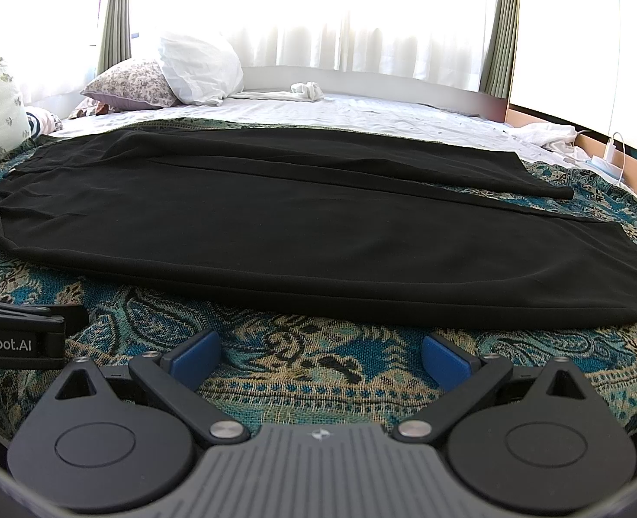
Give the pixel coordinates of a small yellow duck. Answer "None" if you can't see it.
None

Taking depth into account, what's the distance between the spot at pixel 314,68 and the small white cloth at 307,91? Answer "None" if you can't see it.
Approximately 44.0cm.

